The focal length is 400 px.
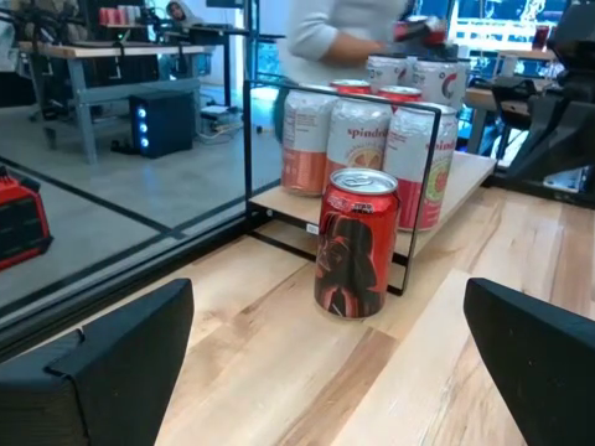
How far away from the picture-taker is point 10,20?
2891 mm

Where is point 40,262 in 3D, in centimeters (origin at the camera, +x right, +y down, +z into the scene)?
(-116.5, 17.7, 178.7)

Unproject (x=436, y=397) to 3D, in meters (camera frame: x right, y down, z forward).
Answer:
(0.095, 0.118, 0.272)

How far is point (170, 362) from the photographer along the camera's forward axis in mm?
90

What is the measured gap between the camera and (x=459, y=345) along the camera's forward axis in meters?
0.320

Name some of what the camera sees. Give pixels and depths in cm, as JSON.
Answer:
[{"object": "shelf", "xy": [475, 174], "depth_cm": 60.3}, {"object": "red can", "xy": [357, 243], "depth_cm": 31.3}]

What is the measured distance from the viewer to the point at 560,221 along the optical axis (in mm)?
581

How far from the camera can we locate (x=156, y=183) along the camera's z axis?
2650 millimetres

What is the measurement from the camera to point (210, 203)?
2.404m

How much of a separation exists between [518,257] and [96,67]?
314.0 centimetres

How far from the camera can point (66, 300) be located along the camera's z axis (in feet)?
1.064

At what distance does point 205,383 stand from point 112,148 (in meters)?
3.423

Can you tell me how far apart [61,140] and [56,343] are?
402.6 cm

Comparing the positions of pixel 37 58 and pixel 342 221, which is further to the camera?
pixel 37 58

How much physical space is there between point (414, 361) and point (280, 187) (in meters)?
0.256

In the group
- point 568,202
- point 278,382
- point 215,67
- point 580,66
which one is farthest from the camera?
point 215,67

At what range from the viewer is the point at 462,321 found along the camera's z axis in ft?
1.140

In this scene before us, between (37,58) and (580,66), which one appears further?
(37,58)
